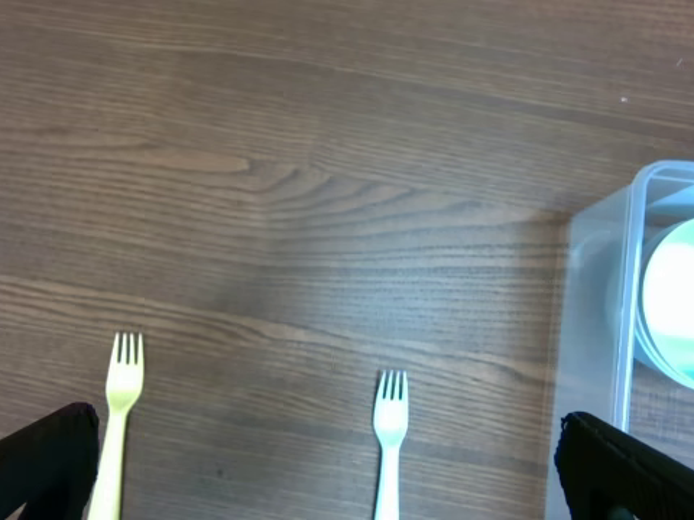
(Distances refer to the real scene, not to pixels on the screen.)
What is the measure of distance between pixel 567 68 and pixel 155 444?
0.447 m

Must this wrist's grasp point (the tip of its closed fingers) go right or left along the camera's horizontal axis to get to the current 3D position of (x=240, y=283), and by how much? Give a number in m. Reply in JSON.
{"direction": "left", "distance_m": 0.077}

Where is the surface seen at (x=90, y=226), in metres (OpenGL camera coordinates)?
(-0.199, 0.026, -0.355)

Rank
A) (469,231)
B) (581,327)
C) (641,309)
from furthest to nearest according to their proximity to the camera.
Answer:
(469,231)
(581,327)
(641,309)

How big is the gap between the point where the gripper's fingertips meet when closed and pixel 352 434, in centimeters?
27.2

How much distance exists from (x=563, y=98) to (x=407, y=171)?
0.488 ft

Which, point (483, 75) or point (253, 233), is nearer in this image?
point (253, 233)

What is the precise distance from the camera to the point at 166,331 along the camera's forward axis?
349mm

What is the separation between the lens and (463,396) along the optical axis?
1.177 ft

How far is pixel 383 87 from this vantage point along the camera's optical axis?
0.388m

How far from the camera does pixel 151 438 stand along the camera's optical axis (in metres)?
0.338

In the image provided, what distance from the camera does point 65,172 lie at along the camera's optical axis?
0.359 m

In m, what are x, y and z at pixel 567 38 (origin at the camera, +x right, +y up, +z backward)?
(0.189, 0.190, -0.406)

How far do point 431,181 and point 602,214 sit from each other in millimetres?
125

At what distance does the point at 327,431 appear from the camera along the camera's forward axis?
34.8cm

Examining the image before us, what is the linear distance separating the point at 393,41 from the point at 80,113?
26.2cm

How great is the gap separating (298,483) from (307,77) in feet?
1.039

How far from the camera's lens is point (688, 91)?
0.407 m

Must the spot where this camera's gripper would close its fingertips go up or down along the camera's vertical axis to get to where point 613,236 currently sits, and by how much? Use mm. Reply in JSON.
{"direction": "up", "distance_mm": 49}

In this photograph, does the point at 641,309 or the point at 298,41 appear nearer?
the point at 641,309

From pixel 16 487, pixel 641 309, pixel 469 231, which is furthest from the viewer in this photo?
pixel 469 231

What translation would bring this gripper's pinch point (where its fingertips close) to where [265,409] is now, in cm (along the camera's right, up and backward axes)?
(-5.7, -7.7, -25.2)

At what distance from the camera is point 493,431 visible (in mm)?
357

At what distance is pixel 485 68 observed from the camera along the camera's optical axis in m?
0.397

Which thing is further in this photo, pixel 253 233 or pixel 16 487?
pixel 253 233

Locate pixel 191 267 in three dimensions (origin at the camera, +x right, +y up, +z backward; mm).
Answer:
(-119, -6, -356)

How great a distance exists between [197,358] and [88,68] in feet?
0.823
